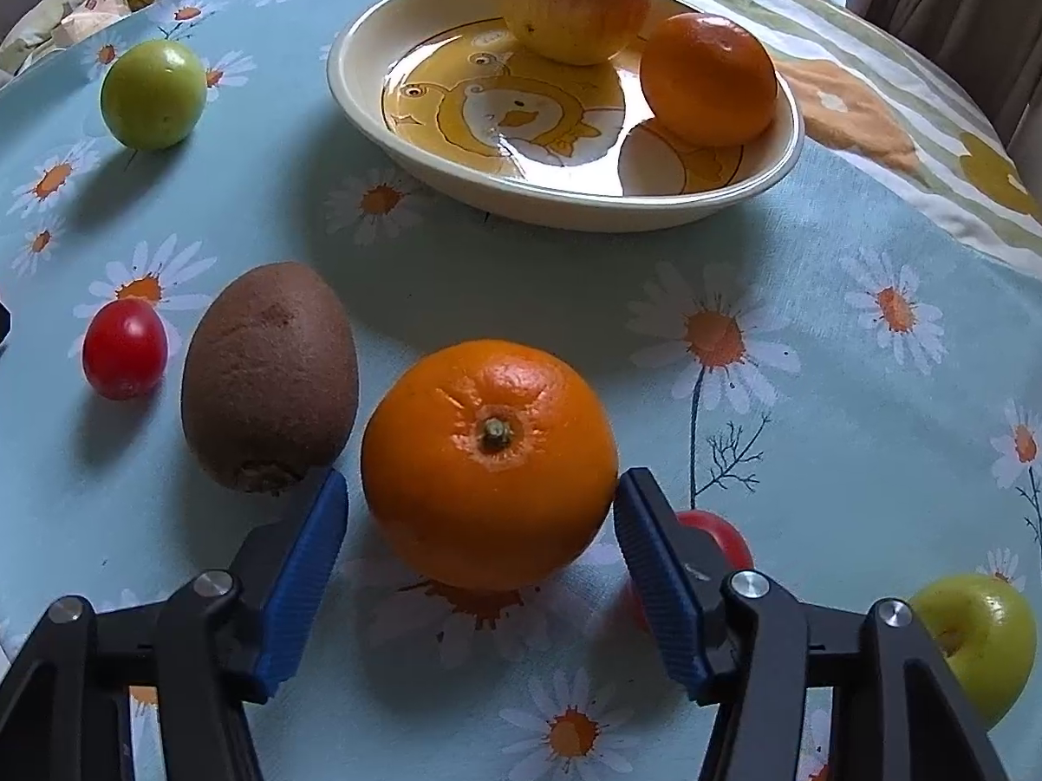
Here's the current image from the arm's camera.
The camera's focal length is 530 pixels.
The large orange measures 5 cm across.
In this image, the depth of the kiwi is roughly 12 cm.
